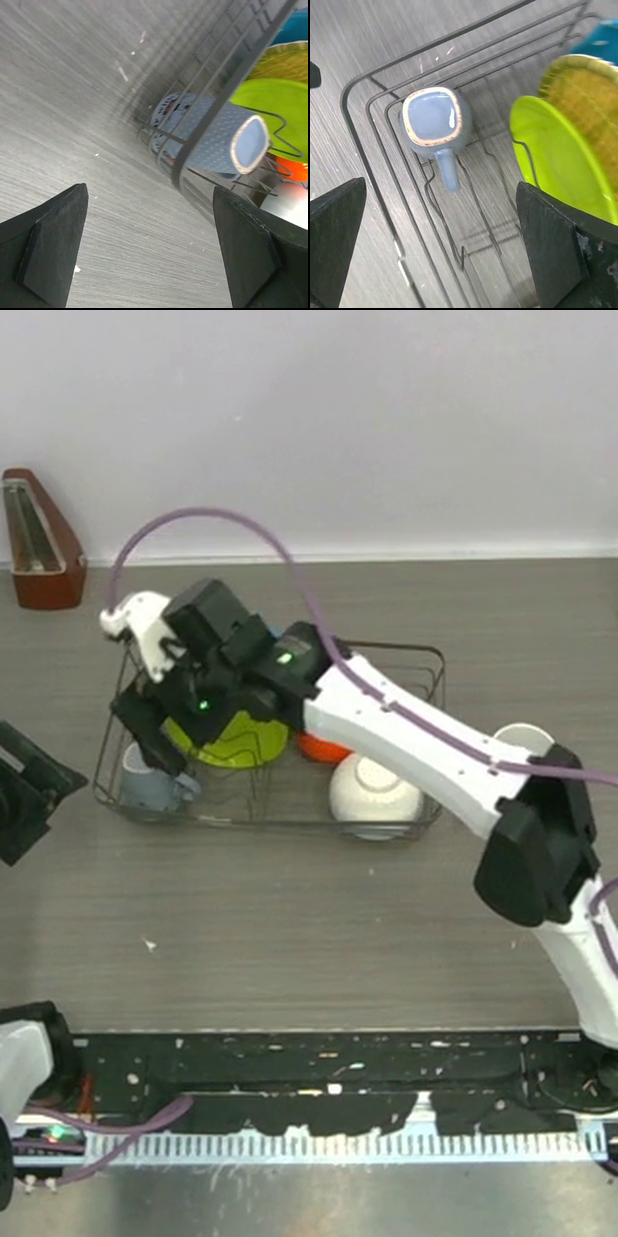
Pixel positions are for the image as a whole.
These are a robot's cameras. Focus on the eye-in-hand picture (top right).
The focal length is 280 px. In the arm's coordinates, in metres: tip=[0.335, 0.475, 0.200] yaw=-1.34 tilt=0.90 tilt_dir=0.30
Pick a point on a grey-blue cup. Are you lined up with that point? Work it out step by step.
Grey-blue cup: pixel (432, 118)
Spot straight below the gripper: (449, 176)
Error right in the image ≈ -0.010 m
Error up in the image ≈ 0.044 m
Image right, in the arm's axes = (cos(yaw), sin(yaw)) = (cos(-1.34), sin(-1.34)) = (0.229, -0.973)
Image up, in the arm's axes = (-sin(yaw), cos(yaw)) = (0.973, 0.229)
Move = error right · image right + error up · image up = -0.010 · (0.229, -0.973) + 0.044 · (0.973, 0.229) = (0.041, 0.020) m
Target = tip + move = (0.335, 0.475) + (0.041, 0.020) = (0.376, 0.495) m
Distance to move = √(0.041² + 0.020²) = 0.046 m
Lined up (within 0.02 m)? 0.046 ≥ 0.02, so no
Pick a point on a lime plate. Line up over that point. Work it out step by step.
Lime plate: pixel (556, 161)
Spot straight below the gripper: (449, 176)
Error right in the image ≈ 0.087 m
Error up in the image ≈ 0.013 m
Image right, in the arm's axes = (cos(yaw), sin(yaw)) = (cos(-1.34), sin(-1.34)) = (0.229, -0.973)
Image up, in the arm's axes = (-sin(yaw), cos(yaw)) = (0.973, 0.229)
Move = error right · image right + error up · image up = 0.087 · (0.229, -0.973) + 0.013 · (0.973, 0.229) = (0.033, -0.082) m
Target = tip + move = (0.335, 0.475) + (0.033, -0.082) = (0.368, 0.393) m
Distance to move = √(0.033² + (-0.082)²) = 0.088 m
Lined up to begin with (within 0.02 m)? 0.088 ≥ 0.02, so no
